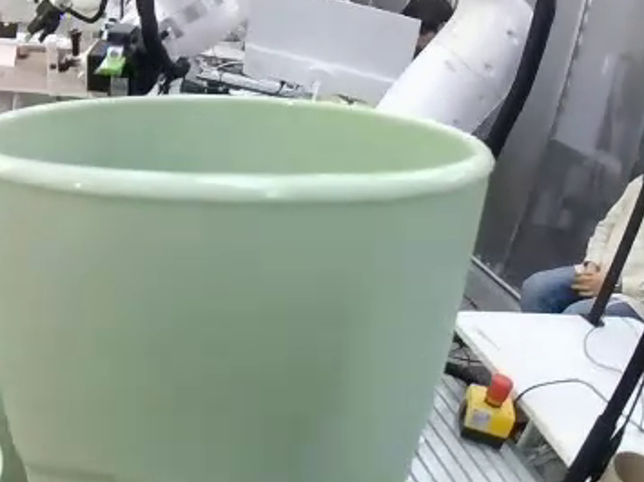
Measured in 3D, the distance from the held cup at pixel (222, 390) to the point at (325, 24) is eight feet.
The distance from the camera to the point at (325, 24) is seven feet.
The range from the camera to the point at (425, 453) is three feet.
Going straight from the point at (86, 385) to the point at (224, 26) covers three feet.
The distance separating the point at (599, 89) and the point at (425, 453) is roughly nine feet.
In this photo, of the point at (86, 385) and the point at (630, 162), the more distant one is the point at (630, 162).
